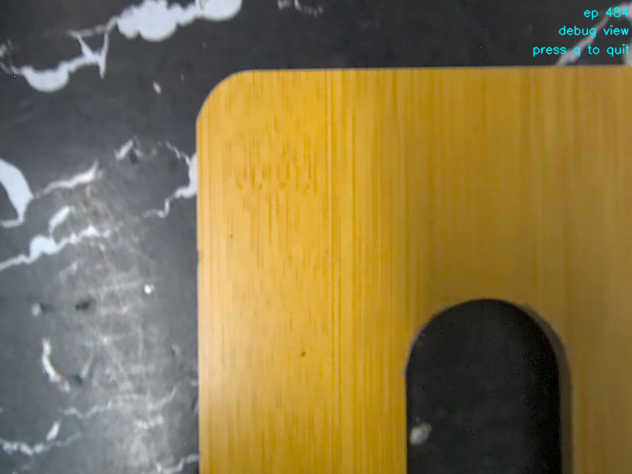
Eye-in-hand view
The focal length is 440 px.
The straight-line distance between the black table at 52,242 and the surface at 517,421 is one hundred eleven millimetres.
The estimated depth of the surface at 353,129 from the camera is ninety-four millimetres.
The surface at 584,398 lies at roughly ninety-three millimetres from the camera.
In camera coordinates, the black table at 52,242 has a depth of ninety-four millimetres.
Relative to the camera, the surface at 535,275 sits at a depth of ninety-five millimetres.
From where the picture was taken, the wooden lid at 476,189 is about ninety-six millimetres away.
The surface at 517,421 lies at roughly ninety-nine millimetres from the camera.
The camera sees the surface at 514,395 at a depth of ninety-nine millimetres.
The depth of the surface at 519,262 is ninety-five millimetres.
